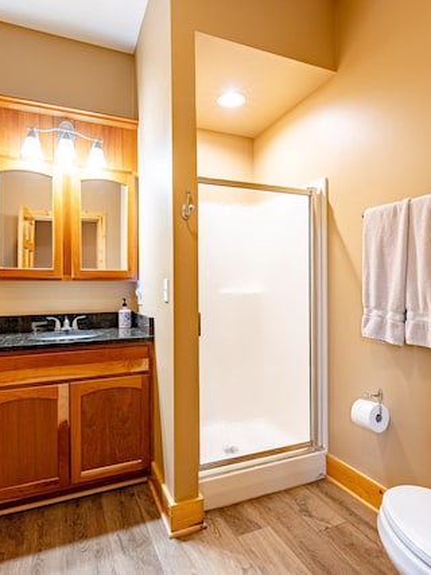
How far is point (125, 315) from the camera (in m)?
2.475
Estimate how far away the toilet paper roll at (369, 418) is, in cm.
171.3
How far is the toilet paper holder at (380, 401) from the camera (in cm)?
178.1
